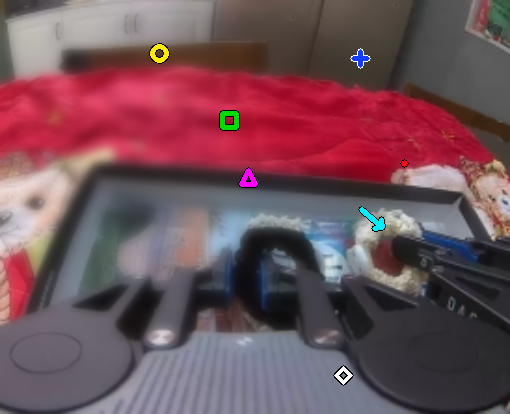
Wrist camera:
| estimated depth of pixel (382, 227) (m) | 0.186 |
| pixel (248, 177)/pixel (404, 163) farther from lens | pixel (404, 163) |
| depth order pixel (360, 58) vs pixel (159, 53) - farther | pixel (360, 58) |
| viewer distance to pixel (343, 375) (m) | 0.049 |
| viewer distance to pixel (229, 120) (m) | 0.302 |
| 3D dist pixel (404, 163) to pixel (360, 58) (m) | 1.125 |
